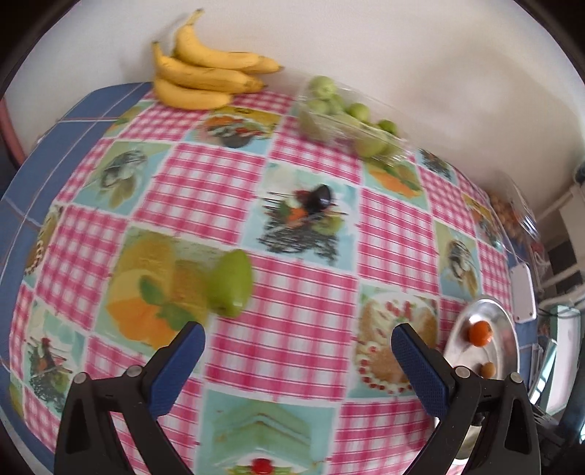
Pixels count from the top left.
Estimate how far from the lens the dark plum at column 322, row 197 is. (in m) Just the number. 0.232
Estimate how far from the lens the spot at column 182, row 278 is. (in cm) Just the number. 18.6
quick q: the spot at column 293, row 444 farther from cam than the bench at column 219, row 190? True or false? False
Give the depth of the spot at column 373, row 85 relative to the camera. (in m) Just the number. 0.302
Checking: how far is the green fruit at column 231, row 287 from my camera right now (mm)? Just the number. 163
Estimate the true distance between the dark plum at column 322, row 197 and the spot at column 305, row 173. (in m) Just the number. 0.054
